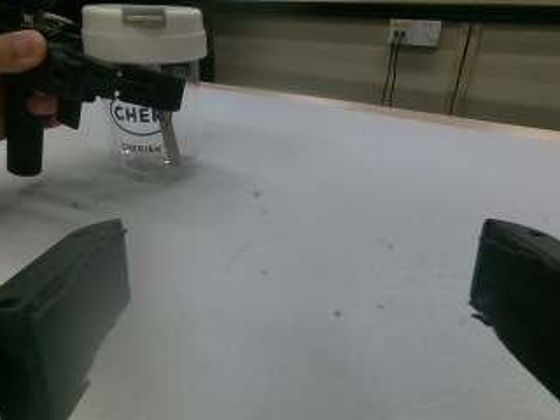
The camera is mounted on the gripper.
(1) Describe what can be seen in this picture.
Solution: A clear container with a white lid and dark printing stands on a pale tabletop, partly hidden by a black device near a person's fingers. Two dark gripper jaws reach in from the left and right edges. Behind the table is a beige wall or panel with a power socket and dark cables.
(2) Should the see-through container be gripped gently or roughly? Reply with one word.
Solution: Gently
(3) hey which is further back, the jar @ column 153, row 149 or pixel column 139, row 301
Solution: the jar @ column 153, row 149
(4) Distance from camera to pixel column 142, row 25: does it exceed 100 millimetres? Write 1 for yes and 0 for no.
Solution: 1
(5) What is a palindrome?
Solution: A palindrome is a word or phrase that reads the same forwards and backwards.
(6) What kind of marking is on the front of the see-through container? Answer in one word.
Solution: Lettering
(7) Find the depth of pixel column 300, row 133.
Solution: ~391 millimetres
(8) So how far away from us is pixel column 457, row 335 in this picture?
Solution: ~174 millimetres
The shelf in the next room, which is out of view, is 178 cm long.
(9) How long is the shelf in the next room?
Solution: 178 cm
